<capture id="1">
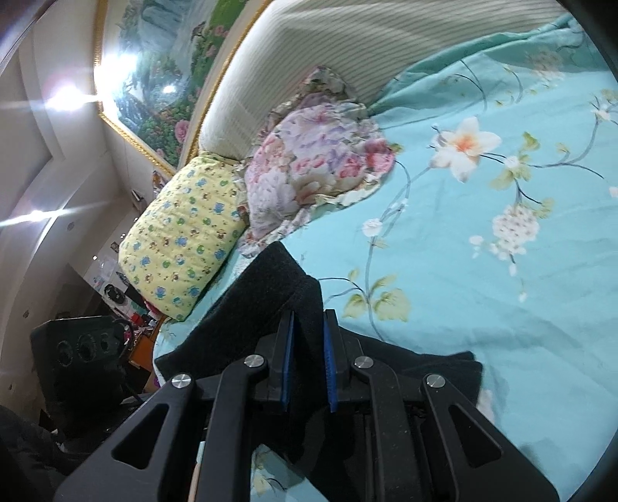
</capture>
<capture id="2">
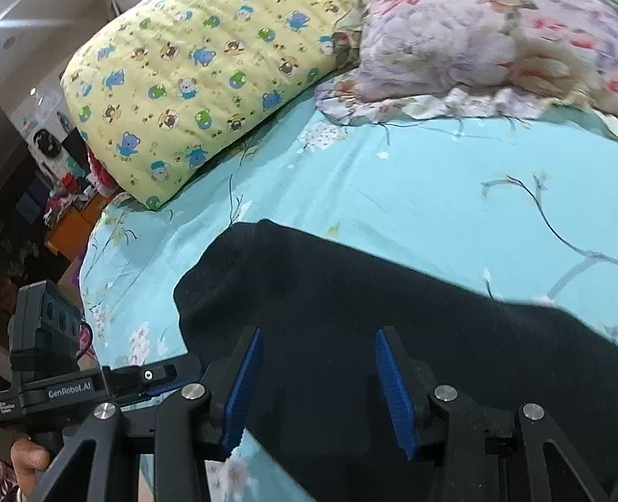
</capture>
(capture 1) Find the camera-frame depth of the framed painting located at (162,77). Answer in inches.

about 27.8 inches

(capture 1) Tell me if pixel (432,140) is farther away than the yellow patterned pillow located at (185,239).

no

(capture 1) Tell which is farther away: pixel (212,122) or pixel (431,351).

pixel (212,122)

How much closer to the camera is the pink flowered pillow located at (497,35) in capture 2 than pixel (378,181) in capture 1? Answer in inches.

5.1 inches

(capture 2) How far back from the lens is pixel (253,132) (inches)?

about 18.6 inches

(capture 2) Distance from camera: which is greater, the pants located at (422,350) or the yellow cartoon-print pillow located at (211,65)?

the yellow cartoon-print pillow

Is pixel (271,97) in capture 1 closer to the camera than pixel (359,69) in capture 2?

no

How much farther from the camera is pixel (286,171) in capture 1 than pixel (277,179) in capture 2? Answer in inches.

4.4 inches

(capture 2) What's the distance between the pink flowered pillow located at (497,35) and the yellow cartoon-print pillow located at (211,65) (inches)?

about 14.4 inches

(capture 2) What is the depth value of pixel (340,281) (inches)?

about 8.2 inches

